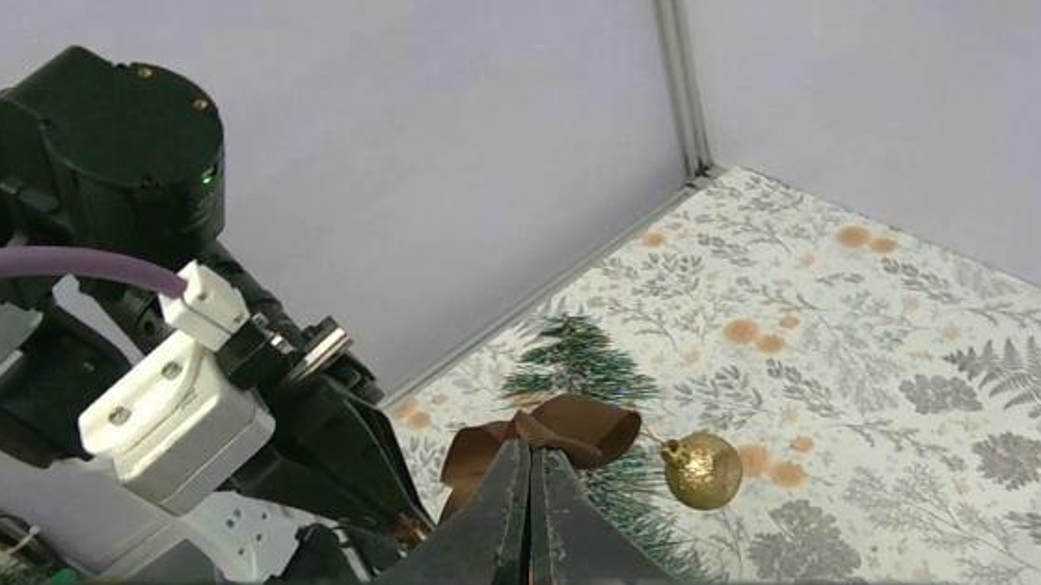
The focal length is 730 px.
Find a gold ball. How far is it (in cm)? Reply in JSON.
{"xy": [704, 468], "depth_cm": 34.9}
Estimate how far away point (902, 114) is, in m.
0.784
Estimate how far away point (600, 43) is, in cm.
94.2
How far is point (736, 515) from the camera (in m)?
0.703
